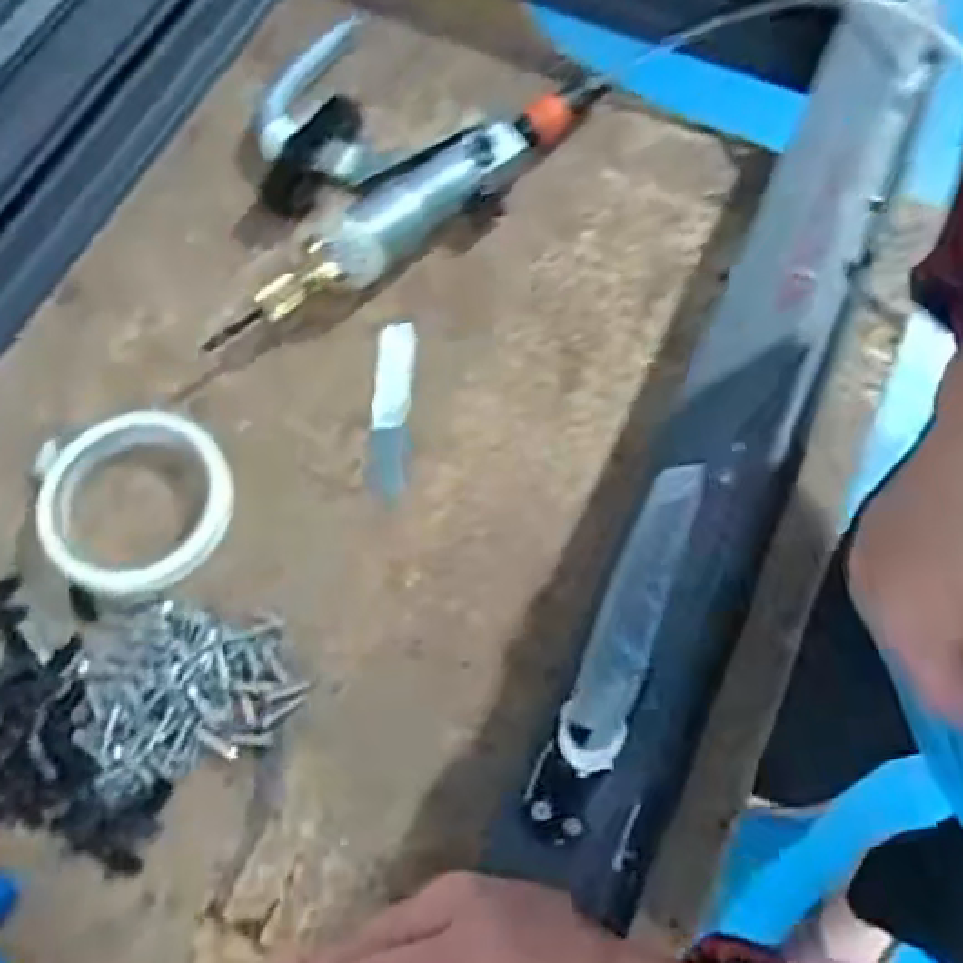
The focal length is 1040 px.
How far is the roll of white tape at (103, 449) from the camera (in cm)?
54.6
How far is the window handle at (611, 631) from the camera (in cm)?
40.3
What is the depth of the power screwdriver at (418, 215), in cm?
62.0
